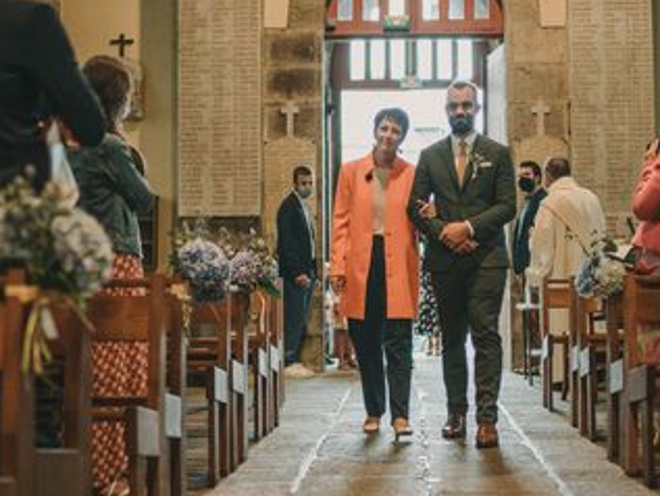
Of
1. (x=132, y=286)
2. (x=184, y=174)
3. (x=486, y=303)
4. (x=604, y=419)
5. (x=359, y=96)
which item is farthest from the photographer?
(x=359, y=96)

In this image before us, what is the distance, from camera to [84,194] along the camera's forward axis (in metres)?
5.39

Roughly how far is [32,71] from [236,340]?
3262 mm

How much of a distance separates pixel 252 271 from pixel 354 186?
2.82 feet

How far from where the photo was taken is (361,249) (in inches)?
283

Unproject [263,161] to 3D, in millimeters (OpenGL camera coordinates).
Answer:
(-573, 746, -12798)

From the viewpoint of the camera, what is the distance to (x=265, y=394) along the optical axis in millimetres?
7625

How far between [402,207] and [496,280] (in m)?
0.63

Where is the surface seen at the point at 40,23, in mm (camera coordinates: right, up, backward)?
(-662, 512, -3401)

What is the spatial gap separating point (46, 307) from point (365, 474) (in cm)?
309

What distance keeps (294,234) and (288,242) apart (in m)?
0.10

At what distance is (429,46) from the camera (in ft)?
45.3

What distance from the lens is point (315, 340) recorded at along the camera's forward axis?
1277 centimetres

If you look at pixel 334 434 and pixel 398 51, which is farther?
pixel 398 51

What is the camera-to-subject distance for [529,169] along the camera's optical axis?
1232 centimetres

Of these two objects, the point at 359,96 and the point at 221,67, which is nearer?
the point at 221,67

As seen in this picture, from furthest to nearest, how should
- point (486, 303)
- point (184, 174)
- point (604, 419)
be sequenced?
point (184, 174) → point (604, 419) → point (486, 303)

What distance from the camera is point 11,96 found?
3.44 m

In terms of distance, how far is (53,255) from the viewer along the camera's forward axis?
9.66 feet

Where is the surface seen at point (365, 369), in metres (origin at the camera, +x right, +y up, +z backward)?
(0.18, -0.60, -7.32)

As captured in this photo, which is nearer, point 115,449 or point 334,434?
point 115,449

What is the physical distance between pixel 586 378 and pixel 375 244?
124cm

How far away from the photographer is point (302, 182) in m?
12.5
